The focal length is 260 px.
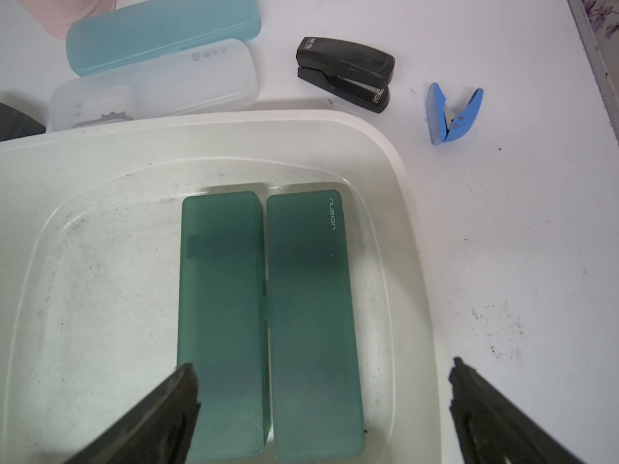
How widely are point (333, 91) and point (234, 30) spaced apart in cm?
13.8

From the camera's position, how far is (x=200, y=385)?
0.209 metres

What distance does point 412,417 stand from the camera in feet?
0.622

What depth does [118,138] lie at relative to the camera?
211mm

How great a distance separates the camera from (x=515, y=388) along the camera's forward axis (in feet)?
0.720

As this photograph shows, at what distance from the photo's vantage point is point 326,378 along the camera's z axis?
207mm

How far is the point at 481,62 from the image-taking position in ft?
0.960

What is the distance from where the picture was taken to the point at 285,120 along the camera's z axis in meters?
0.199

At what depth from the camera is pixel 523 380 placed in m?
0.220

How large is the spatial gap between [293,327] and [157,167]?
18.3 centimetres

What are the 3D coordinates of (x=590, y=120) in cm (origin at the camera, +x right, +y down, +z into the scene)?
(30.4, -11.2, 27.0)

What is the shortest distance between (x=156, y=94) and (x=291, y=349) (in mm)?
286

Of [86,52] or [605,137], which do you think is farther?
[86,52]

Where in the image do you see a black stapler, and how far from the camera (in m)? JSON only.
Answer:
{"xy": [345, 73], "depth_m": 0.260}

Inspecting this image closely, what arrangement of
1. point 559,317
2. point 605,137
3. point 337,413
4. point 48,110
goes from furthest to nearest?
1. point 48,110
2. point 605,137
3. point 559,317
4. point 337,413

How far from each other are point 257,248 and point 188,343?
0.090m

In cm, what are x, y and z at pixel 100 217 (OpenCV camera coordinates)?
(-20.7, -1.4, 26.6)

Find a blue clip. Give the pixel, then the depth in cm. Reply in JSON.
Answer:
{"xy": [452, 112], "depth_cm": 25.9}

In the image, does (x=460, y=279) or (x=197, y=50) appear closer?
(x=460, y=279)

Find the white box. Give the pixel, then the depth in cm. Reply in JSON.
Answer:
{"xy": [227, 128], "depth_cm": 20.8}
